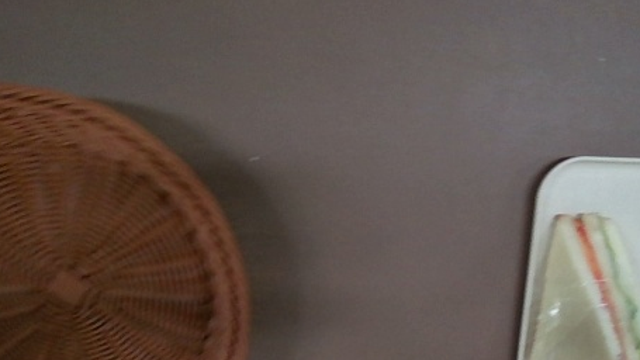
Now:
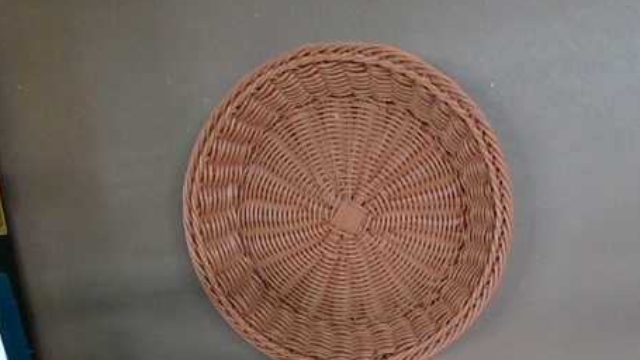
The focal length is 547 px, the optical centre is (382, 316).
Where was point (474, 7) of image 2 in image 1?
[234, 65]
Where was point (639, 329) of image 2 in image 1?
out of view
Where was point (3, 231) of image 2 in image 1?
out of view
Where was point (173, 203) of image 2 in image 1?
out of view
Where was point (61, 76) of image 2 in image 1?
out of view
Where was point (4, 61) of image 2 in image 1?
out of view
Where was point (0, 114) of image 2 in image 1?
out of view
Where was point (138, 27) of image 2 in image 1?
out of view
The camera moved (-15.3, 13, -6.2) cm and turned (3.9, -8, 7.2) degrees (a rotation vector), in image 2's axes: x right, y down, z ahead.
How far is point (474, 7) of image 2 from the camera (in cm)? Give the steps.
Same point in image 1: (234, 65)
Lens distortion: small
Corrected for the turn = (234, 65) rotated by (-3.9, 8, -7.2) degrees = (290, 130)
Disparity in x = 290 - 474 = -184 px
Pixels from centre = 290 - 382 = -92 px
Depth = (focal length * move right - pixels from centre * move ahead) / disparity = (547 * (-15.3) - (-92) * (-6.2)) / (-184) = (-8369.1 - 570.4) / (-184) = -8939.5 / (-184) = 48.6 cm
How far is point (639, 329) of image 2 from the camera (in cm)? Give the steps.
Same point in image 1: out of view, so can't triangulate
Estimated depth ~ 55.7 cm
